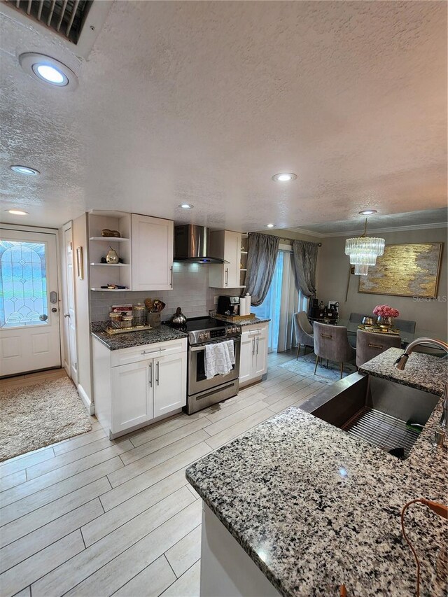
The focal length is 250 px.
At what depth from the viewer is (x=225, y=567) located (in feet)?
2.67

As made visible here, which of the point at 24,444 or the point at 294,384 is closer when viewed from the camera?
the point at 24,444

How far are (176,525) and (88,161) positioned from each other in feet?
7.80

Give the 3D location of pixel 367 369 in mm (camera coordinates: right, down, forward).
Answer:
(1027, 510, 1770)

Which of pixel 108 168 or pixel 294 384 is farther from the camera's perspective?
pixel 294 384

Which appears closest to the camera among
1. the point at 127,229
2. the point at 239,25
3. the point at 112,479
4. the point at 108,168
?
the point at 239,25

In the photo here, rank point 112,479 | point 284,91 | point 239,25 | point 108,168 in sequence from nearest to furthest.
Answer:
point 239,25
point 284,91
point 108,168
point 112,479

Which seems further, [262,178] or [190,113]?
[262,178]

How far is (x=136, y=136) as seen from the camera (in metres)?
1.07

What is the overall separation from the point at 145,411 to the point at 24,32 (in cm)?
277

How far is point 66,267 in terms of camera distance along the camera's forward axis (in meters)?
3.73

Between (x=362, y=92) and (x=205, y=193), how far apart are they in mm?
1254

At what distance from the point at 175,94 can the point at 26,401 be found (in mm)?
3786

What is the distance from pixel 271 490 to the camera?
0.79 meters

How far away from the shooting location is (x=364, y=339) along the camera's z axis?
12.0ft

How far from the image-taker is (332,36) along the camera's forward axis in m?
0.60

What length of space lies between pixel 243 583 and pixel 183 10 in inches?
59.7

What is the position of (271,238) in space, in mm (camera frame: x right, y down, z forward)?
(875, -1114, 4586)

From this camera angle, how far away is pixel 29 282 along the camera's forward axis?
12.4ft

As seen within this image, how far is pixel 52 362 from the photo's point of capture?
13.5 ft

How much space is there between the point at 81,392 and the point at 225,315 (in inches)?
86.9

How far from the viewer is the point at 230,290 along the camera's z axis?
13.9ft

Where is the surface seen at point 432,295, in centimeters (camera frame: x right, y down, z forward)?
(365, -6, 433)
